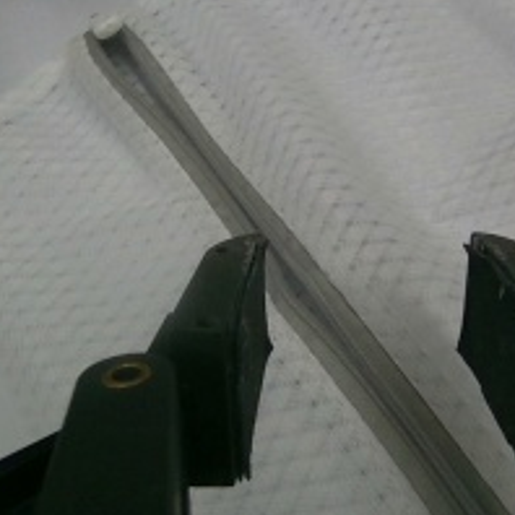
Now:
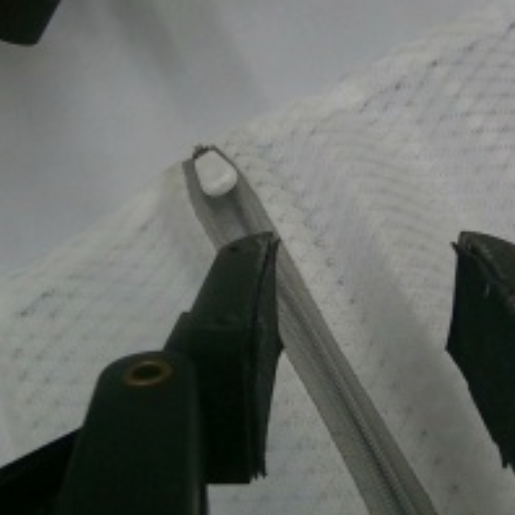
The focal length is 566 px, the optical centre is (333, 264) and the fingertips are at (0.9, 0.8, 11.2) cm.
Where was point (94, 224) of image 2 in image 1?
[8, 84]
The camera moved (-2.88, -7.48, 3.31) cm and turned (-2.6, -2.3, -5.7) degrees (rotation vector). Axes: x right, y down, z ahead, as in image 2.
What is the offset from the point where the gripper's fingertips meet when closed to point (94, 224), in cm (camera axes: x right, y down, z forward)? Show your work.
In image 1: (8, 84)
Lens distortion: small
Without the rotation = (8, 84) rotated by (2.6, 2.3, 5.7) degrees = (53, 29)
Shift in y = 29 - 224 = -195 px
Pixels from centre = 29 - 264 = -235 px
Depth = (focal length * move down - pixels from centre * move ahead) / shift = (566 * (-7.48) - (-235) * 3.31) / (-195) = (-4233.68 - (-777.85)) / (-195) = -3455.83 / (-195) = 17.7 cm
Right of the camera = (x - centre x) * depth / focal length = (94 - 333) * 17.7 / 566 = -7.5 cm
Down from the camera = (y - centre y) * depth / focal length = (224 - 264) * 17.7 / 566 = -1.3 cm
From the fingertips = (right, down, depth) - fingertips = (-7.5, -1.3, 17.7) - (0.9, 0.8, 11.2) = (-8.4, -2.1, 6.5) cm
Between the fingers? no
